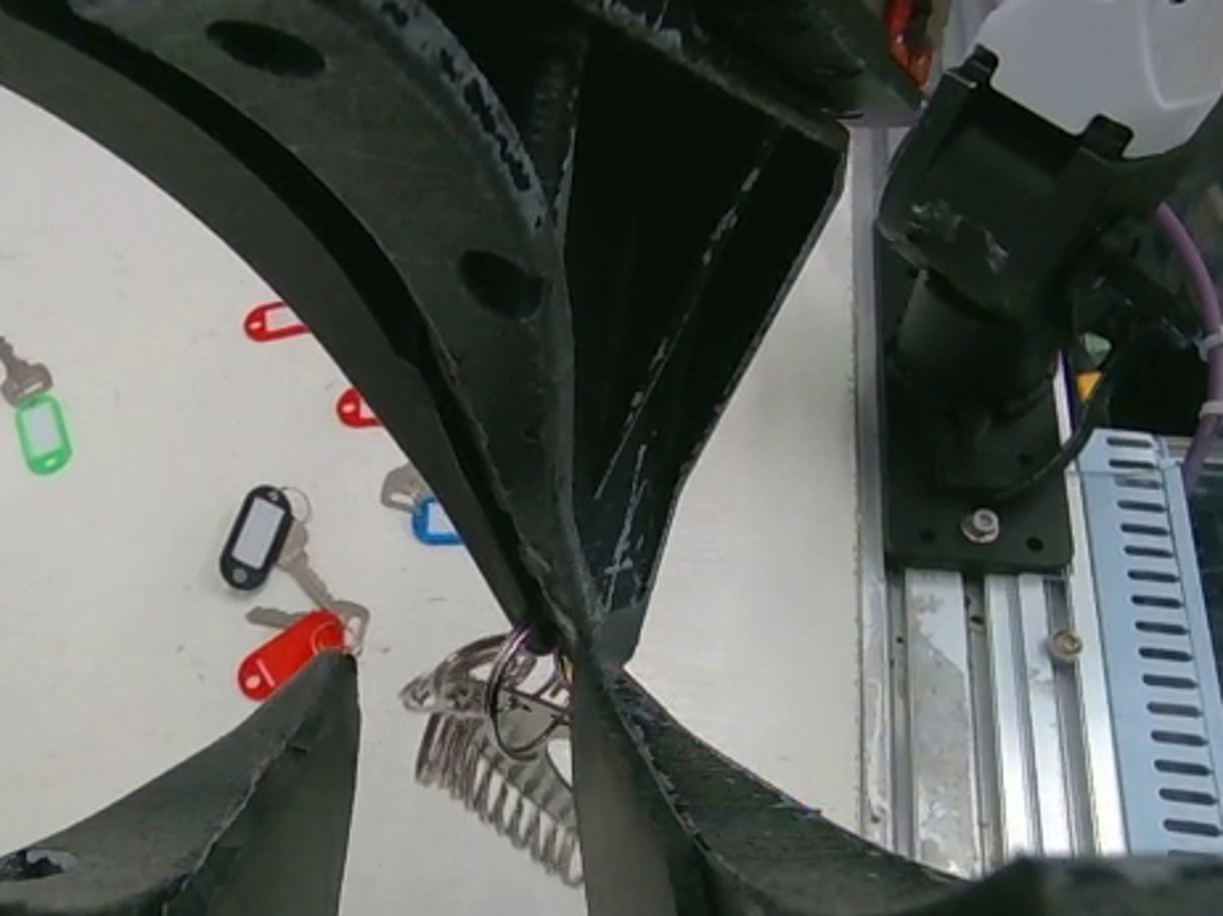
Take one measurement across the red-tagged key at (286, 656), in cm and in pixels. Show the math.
Actual span ≈ 4.9 cm
Opposite edges: (239, 686), (342, 622)
Span in the image = √((342 - 239)² + (686 - 622)²) = 121 px
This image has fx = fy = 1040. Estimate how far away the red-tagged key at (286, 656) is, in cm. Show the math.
Distance from the camera = focal length × actual span / span in the image = 1040 × 4.9 / 121 = 42.1 cm
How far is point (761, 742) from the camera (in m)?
0.387
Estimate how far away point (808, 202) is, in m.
0.132
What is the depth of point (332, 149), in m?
0.082
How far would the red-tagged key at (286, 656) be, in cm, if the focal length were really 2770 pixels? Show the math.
Distance from the camera = focal length × actual span / span in the image = 2770 × 4.9 / 121 = 112.2 cm
